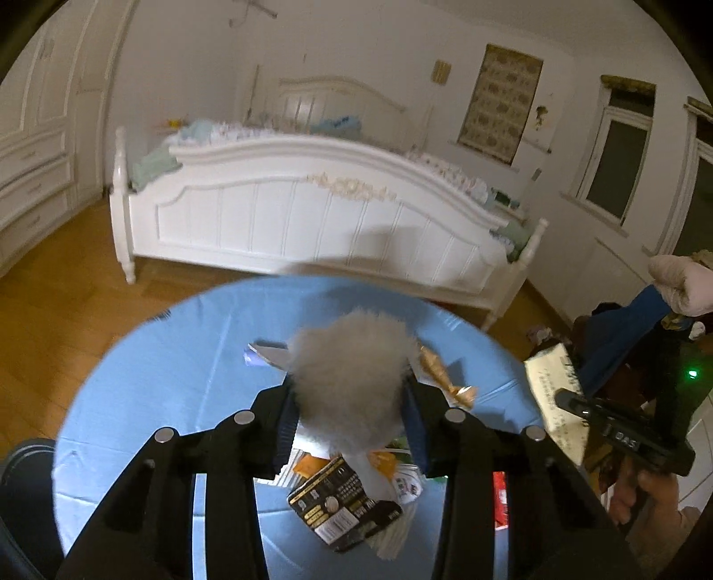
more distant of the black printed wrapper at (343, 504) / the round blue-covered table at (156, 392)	round blue-covered table
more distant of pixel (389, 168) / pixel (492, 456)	pixel (389, 168)
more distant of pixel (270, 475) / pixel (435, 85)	pixel (435, 85)
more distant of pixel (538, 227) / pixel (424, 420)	pixel (538, 227)
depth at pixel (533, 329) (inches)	60.1
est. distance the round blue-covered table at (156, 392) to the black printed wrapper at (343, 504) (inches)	6.7
